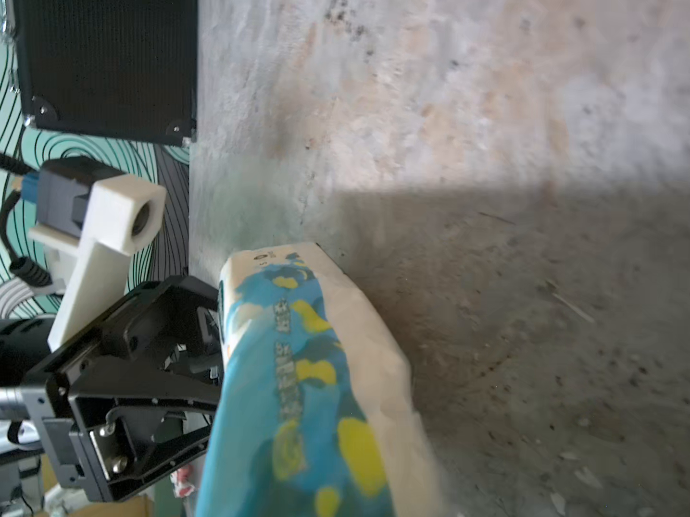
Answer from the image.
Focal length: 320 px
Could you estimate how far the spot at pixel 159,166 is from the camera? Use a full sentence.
In this image, the depth of the spot at pixel 159,166 is roughly 0.563 m.
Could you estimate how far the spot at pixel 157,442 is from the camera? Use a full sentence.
In this image, the depth of the spot at pixel 157,442 is roughly 0.166 m.
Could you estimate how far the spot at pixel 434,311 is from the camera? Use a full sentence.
In this image, the depth of the spot at pixel 434,311 is roughly 0.133 m.
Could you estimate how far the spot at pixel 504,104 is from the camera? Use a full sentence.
In this image, the depth of the spot at pixel 504,104 is roughly 0.108 m.
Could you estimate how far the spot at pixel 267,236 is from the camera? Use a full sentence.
In this image, the depth of the spot at pixel 267,236 is roughly 0.265 m.
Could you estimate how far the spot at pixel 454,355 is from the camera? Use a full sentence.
In this image, the depth of the spot at pixel 454,355 is roughly 0.127 m.
